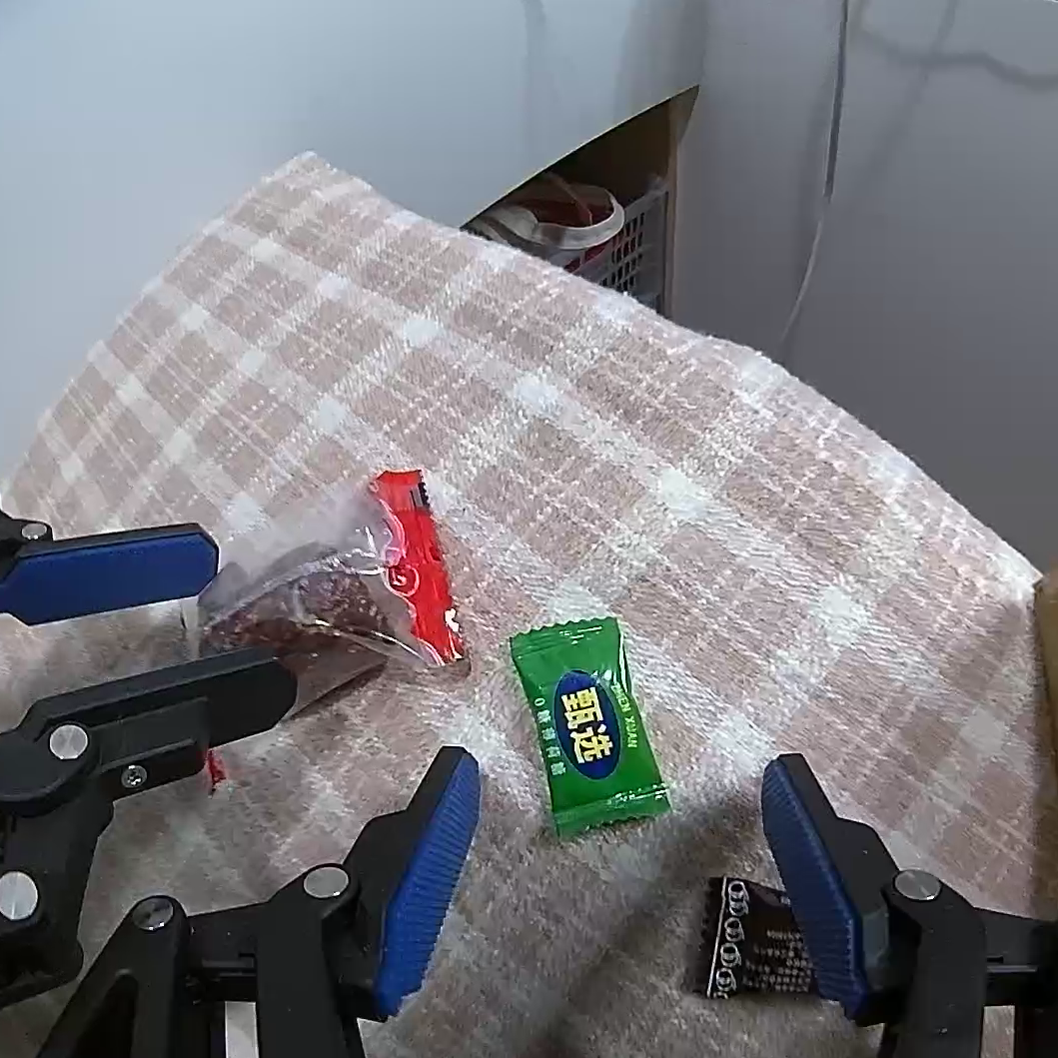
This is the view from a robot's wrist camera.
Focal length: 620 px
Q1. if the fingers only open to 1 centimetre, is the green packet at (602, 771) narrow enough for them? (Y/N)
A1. N

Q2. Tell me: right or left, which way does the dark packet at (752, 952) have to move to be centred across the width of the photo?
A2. left

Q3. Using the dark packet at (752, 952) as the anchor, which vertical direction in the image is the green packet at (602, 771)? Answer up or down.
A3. up

